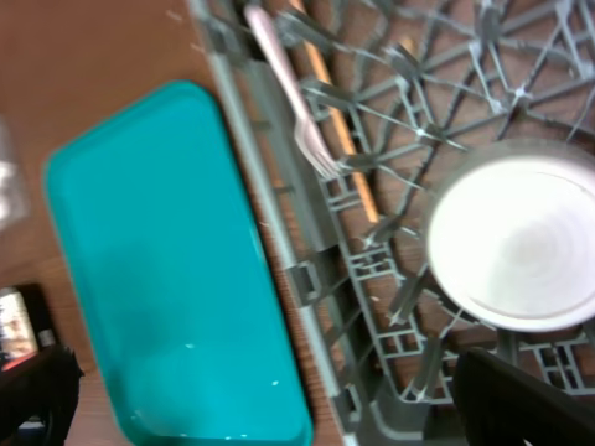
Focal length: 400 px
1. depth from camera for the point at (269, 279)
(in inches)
Approximately 15.9 in
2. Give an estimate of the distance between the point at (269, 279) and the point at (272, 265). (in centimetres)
Approximately 1.4 cm
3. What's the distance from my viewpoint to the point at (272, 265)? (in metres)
Approximately 0.407 m
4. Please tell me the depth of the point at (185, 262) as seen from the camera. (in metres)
Approximately 0.450 m
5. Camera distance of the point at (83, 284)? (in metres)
Approximately 0.528 m
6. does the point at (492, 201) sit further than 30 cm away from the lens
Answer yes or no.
No
